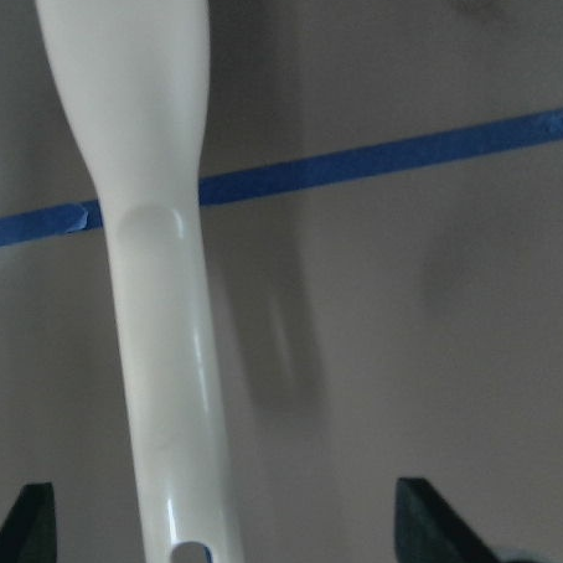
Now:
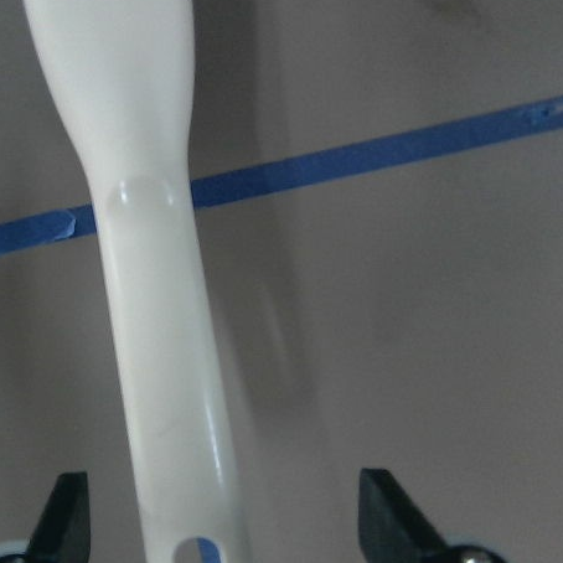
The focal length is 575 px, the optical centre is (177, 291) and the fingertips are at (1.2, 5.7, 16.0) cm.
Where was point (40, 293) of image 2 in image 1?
[52, 281]
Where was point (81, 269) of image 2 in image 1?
[93, 261]
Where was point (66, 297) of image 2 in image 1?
[77, 285]
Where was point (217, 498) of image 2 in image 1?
[213, 506]
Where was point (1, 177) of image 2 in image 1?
[17, 171]
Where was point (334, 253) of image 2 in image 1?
[341, 252]
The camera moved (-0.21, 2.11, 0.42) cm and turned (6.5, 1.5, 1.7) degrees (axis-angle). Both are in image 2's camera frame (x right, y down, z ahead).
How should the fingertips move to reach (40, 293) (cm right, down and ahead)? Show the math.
Match in image 1: (52, 281)
Lens distortion: small
With the camera's turn undone = (52, 281) rotated by (-6.5, -1.5, -1.7) degrees = (36, 351)
Parallax in y = 351 - 293 = 58 px
Pixels from centre = 351 - 291 = 60 px
Depth = (focal length * move down - pixels from centre * move ahead) / parallax = (575 * 2.11 - 60 * 0.42) / 58 = (1213.25 - 25.2) / 58 = 1188.05 / 58 = 20.5 cm
Right of the camera = (x - centre x) * depth / focal length = (40 - 177) * 20.5 / 575 = -4.9 cm
Down from the camera = (y - centre y) * depth / focal length = (293 - 291) * 20.5 / 575 = 0.1 cm
Offset = (right, down, depth) - fingertips = (-4.9, 0.1, 20.5) - (1.2, 5.7, 16.0) = (-6.1, -5.6, 4.5) cm
Between the fingers? no
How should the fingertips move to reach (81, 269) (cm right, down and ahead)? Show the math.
Match in image 1: (93, 261)
Lens distortion: small
With the camera's turn undone = (93, 261) rotated by (-6.5, -1.5, -1.7) degrees = (78, 329)
Parallax in y = 329 - 269 = 60 px
Pixels from centre = 329 - 291 = 38 px
Depth = (focal length * move down - pixels from centre * move ahead) / parallax = (575 * 2.11 - 38 * 0.42) / 60 = (1213.25 - 15.96) / 60 = 1197.29 / 60 = 20.0 cm
Right of the camera = (x - centre x) * depth / focal length = (81 - 177) * 20.0 / 575 = -3.3 cm
Down from the camera = (y - centre y) * depth / focal length = (269 - 291) * 20.0 / 575 = -0.8 cm
Offset = (right, down, depth) - fingertips = (-3.3, -0.8, 20.0) - (1.2, 5.7, 16.0) = (-4.5, -6.5, 4.0) cm
Between the fingers? no
